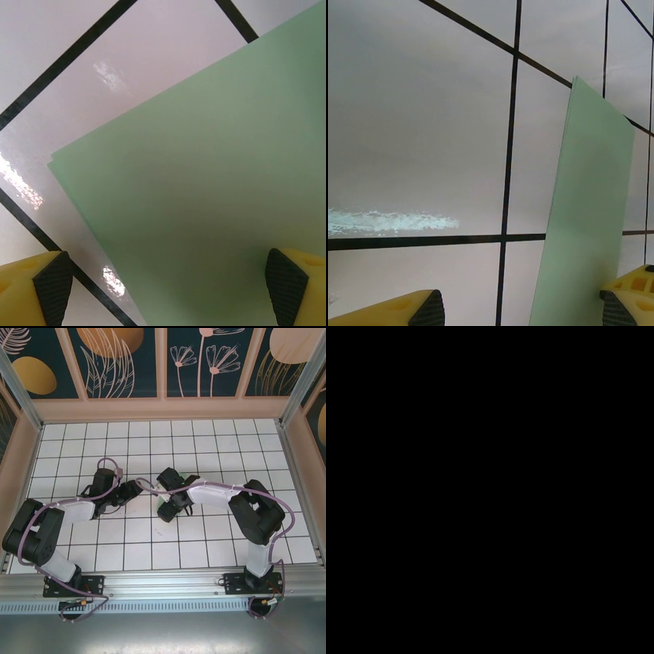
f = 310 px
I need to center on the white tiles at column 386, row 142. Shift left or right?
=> Left
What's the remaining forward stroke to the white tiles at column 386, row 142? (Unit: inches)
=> Roughly 1.7 inches
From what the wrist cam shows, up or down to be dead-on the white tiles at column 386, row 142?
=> Up
